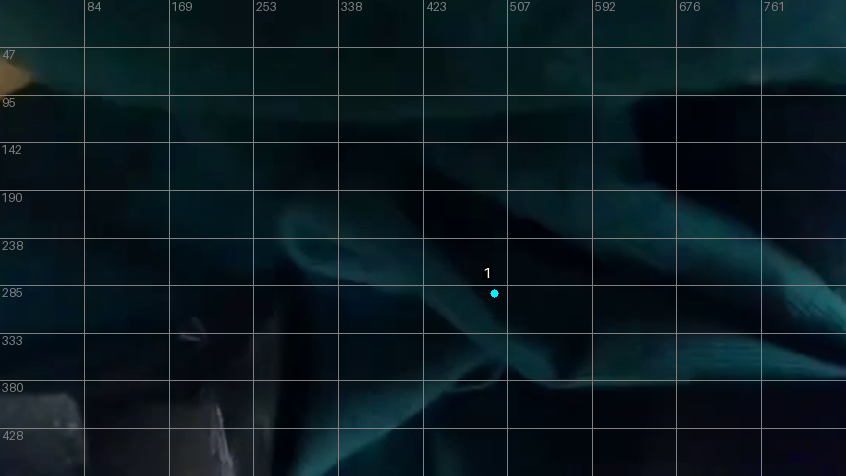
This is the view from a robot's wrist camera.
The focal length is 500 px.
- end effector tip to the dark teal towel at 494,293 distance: 2.9 centimeters.
